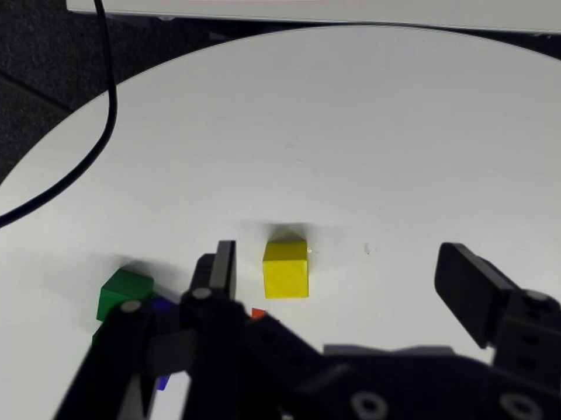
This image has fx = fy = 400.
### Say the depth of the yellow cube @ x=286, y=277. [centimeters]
Approximately 44.8 centimeters.

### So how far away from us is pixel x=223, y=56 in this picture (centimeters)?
Approximately 42.3 centimeters.

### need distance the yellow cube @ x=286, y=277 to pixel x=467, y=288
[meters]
Approximately 0.311 meters.

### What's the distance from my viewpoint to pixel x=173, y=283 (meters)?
Approximately 0.520 meters.

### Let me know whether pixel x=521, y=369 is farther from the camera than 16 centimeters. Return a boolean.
False

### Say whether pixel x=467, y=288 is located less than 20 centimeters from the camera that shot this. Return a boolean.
True

